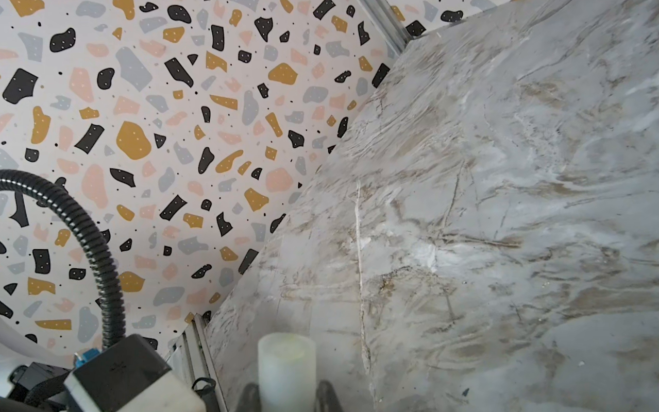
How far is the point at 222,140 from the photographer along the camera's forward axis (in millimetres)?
678

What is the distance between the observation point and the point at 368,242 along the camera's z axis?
0.466 metres

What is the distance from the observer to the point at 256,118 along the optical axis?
2.307 ft

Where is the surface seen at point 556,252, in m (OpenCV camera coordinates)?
(0.178, 0.035, 0.303)

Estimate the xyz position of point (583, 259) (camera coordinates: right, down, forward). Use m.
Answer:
(0.187, 0.037, 0.287)

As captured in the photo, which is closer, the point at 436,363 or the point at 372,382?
the point at 436,363

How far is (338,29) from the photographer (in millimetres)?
759

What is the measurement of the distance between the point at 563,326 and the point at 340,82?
0.629 m

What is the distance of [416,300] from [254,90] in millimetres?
514

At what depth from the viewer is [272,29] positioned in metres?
0.693

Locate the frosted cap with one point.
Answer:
(286, 389)

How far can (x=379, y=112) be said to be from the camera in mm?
668

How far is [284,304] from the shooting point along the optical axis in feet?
1.680

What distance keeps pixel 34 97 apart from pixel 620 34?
80.0 cm

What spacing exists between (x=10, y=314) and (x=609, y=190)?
2.739ft

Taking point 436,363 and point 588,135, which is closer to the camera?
point 436,363

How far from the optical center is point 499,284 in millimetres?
317

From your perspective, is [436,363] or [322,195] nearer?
[436,363]
